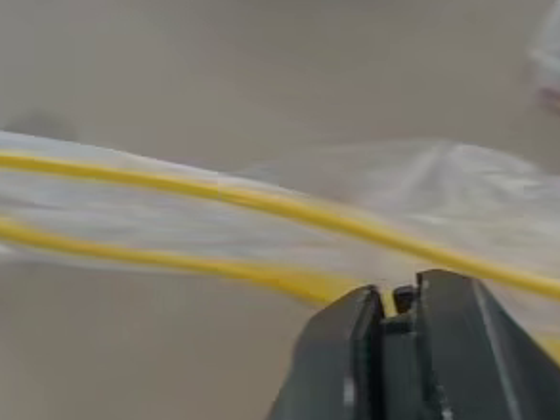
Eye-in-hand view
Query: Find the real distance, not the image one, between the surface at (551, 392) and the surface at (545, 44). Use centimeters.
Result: 31.7 centimeters.
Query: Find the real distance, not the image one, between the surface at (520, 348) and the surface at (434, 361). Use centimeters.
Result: 0.9 centimeters.
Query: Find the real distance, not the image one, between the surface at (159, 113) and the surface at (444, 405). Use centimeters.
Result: 23.5 centimeters.
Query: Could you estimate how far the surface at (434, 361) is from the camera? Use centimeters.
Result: 7.1 centimeters.
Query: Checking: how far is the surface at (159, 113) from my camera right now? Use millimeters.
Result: 288 millimeters.
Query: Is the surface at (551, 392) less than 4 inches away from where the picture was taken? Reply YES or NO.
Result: YES.
